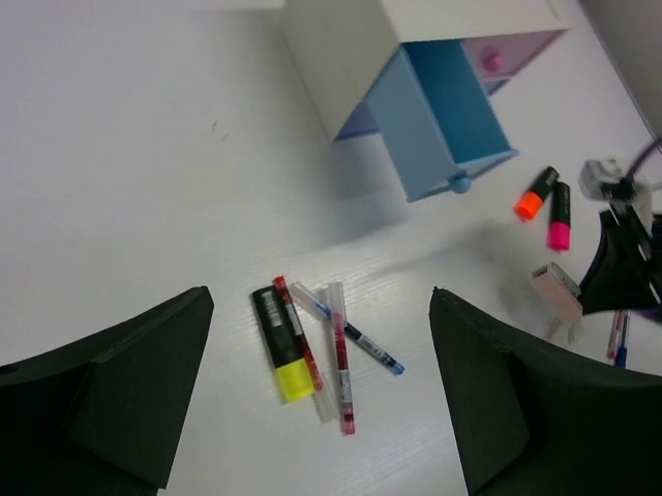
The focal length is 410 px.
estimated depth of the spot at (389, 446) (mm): 385
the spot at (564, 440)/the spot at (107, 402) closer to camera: spot at (564, 440)
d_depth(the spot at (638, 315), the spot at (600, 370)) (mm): 491
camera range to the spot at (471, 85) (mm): 365
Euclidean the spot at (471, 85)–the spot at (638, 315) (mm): 438
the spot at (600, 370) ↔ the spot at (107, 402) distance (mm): 98
